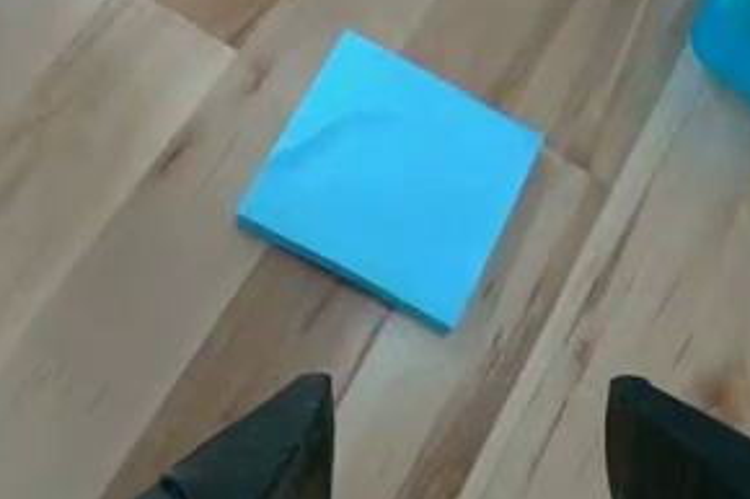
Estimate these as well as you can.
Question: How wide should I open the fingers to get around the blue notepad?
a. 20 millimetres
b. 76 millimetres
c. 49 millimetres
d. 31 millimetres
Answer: b

